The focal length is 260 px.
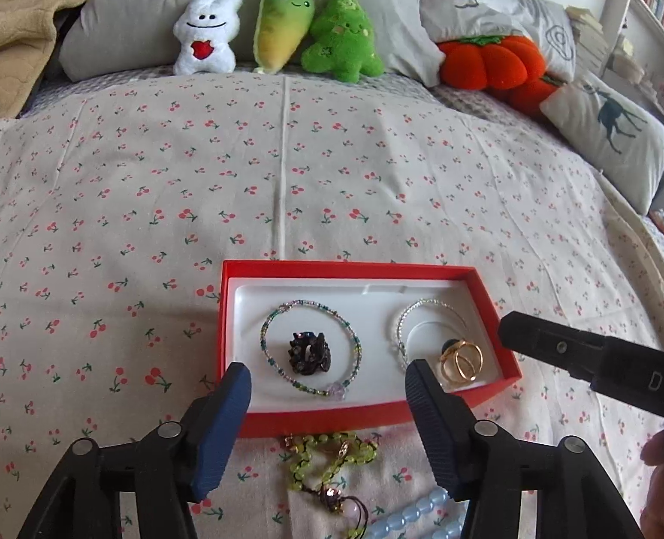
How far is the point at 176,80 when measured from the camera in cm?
35.8

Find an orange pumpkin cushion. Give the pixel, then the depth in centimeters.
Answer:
(485, 63), 60.4 centimeters

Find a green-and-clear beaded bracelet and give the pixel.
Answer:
[267,334]

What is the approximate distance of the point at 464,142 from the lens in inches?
16.64

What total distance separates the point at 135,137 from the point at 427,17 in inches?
31.73

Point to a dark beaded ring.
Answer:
[309, 353]

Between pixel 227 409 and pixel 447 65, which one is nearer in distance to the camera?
pixel 227 409

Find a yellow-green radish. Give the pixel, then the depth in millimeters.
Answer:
(282, 28), 441 millimeters

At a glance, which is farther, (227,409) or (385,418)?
(385,418)

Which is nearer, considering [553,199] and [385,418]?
[385,418]

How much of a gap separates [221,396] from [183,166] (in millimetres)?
293

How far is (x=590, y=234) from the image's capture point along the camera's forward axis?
15.28 inches

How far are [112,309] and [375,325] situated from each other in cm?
19.4

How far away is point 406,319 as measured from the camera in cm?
20.7

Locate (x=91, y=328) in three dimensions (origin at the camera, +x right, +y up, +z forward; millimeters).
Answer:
(-178, -42, 181)

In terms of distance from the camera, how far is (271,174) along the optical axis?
1.061 feet

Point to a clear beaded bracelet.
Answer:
[399, 330]

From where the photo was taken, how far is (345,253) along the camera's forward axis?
0.900ft

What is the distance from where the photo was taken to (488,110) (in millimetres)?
598

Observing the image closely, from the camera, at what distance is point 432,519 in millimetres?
149

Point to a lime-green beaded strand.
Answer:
(326, 459)

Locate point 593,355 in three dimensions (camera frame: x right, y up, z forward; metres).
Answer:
(0.098, -0.031, 0.084)

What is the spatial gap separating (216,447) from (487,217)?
38.2 centimetres
